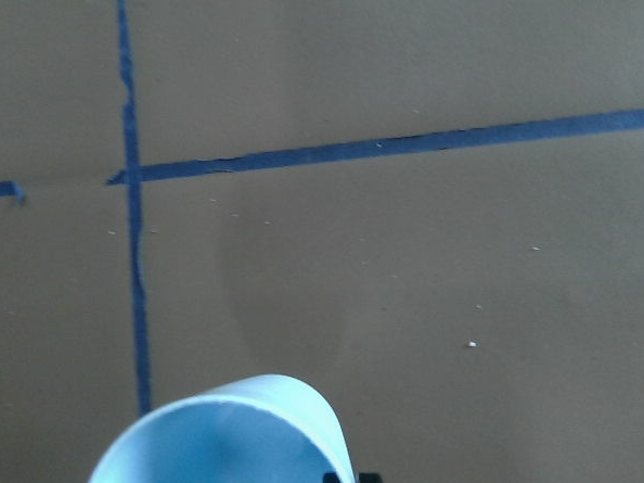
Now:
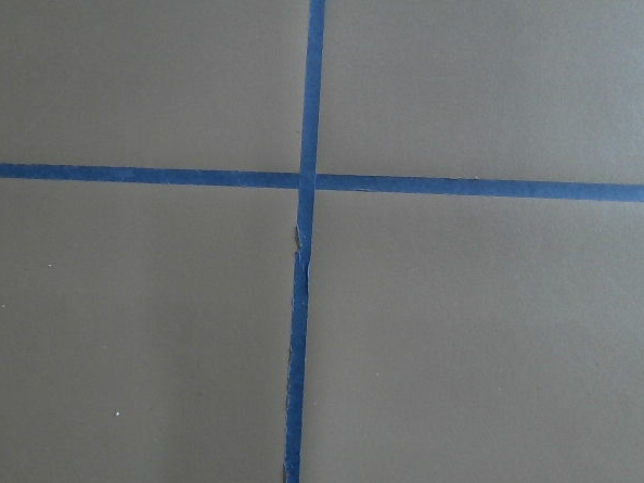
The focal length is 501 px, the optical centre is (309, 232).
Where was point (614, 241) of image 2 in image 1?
out of view
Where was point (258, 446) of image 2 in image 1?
out of view
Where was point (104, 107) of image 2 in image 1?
[580, 43]
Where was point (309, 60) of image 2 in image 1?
out of view
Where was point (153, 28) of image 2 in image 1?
out of view
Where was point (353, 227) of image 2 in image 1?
out of view
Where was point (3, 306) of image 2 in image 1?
[478, 307]
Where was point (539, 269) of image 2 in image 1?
out of view
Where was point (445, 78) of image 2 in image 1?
out of view
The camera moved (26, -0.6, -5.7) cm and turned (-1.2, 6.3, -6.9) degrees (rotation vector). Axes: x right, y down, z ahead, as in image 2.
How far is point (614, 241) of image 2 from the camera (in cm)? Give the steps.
Same point in image 1: out of view, so can't triangulate
Depth by eye ≈ 30.0 cm
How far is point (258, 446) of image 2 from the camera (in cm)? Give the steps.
Same point in image 1: out of view, so can't triangulate
Depth by eye ≈ 31.7 cm
